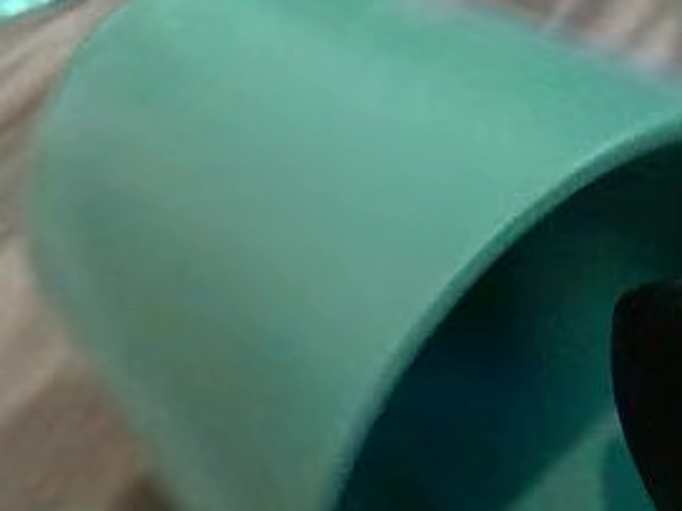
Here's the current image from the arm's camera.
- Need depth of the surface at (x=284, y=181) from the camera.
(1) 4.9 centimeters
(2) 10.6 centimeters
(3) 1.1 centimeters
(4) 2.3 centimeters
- (2) 10.6 centimeters
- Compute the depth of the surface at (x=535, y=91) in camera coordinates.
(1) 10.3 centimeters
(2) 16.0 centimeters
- (1) 10.3 centimeters
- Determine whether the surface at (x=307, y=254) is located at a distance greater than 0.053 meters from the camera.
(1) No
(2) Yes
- (2) Yes
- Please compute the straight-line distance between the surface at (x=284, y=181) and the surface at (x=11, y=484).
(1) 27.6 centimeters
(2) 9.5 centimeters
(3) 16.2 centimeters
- (2) 9.5 centimeters
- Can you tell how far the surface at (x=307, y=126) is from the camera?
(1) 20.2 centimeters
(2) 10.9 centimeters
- (2) 10.9 centimeters
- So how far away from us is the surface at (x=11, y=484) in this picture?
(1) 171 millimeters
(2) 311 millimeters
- (1) 171 millimeters
